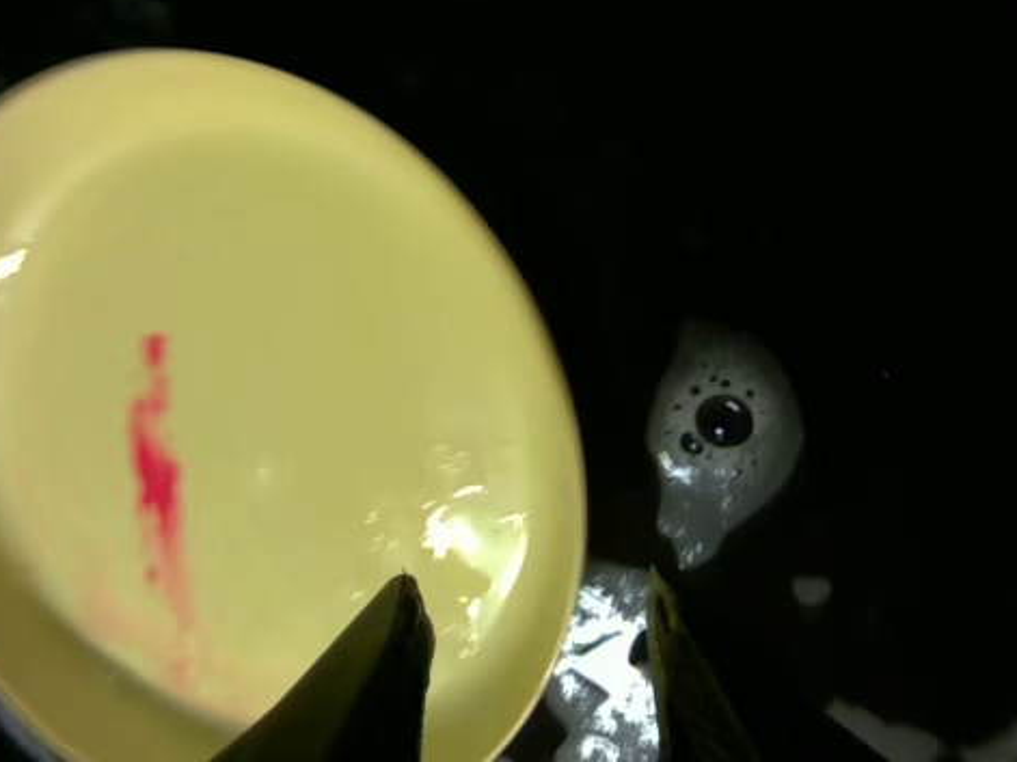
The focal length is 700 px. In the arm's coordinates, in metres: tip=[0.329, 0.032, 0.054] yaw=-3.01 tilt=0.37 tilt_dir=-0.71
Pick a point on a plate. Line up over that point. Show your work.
Plate: pixel (223, 402)
Where the gripper would land: (582, 497)
Gap right in the picture ≈ -0.092 m
Gap up in the picture ≈ 0.013 m
Picture right, in the arm's axes = (cos(yaw), sin(yaw)) = (cos(-3.01), sin(-3.01)) = (-0.991, -0.131)
Picture up, in the arm's axes = (-sin(yaw), cos(yaw)) = (0.131, -0.991)
Move = gap right · picture right + gap up · picture up = -0.092 · (-0.991, -0.131) + 0.013 · (0.131, -0.991) = (0.093, -0.001) m
New position = tip + move = (0.329, 0.032) + (0.093, -0.001) = (0.422, 0.031) m
Distance to move = √(0.093² + (-0.001)²) = 0.093 m
Lined up already (within 0.02 m)? 0.093 ≥ 0.02, so no
